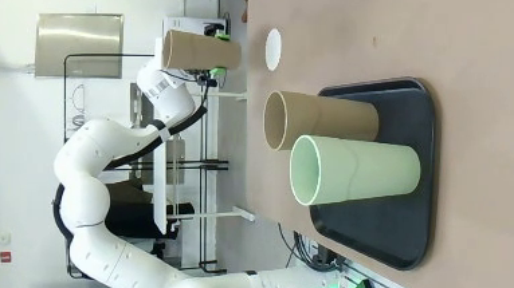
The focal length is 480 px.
(1) Suppose someone pokes the black tray at (388, 229) so it slides right in the picture; does it go away from the centre or toward the centre of the frame?
Solution: away from the centre
(2) For someone standing behind the camera and looking the same way, is the black tray at (388, 229) to their right or left?
Solution: right
